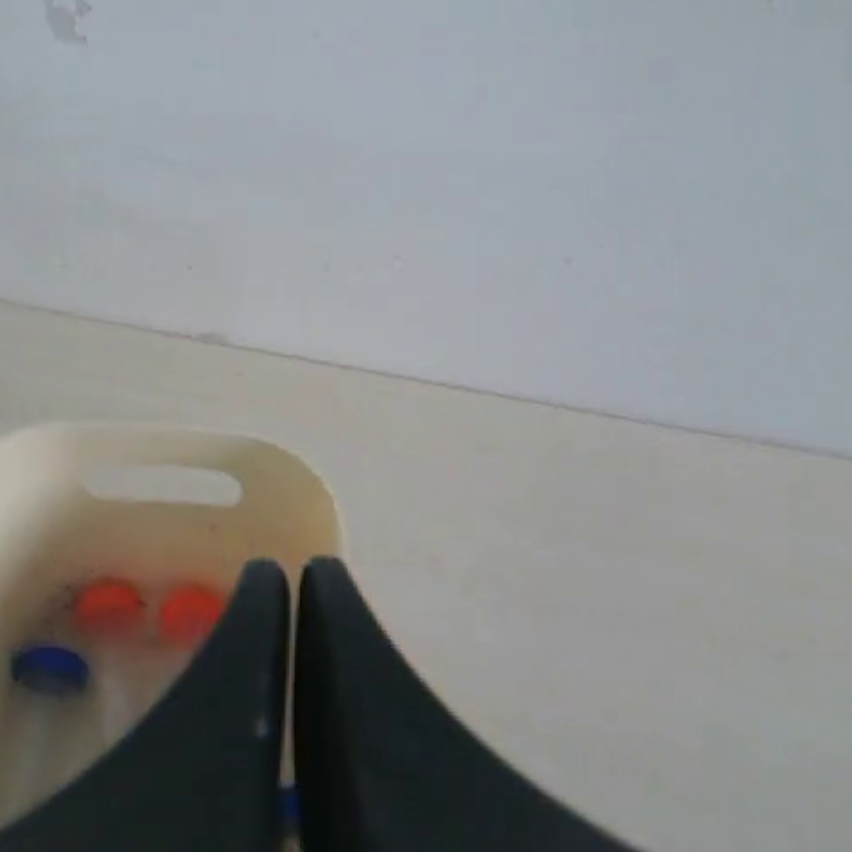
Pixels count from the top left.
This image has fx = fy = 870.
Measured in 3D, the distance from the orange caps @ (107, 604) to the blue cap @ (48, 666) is 45 mm.
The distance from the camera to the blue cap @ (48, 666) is 450 mm.
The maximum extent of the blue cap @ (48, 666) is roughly 39 mm.
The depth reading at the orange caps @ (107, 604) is 481 mm.
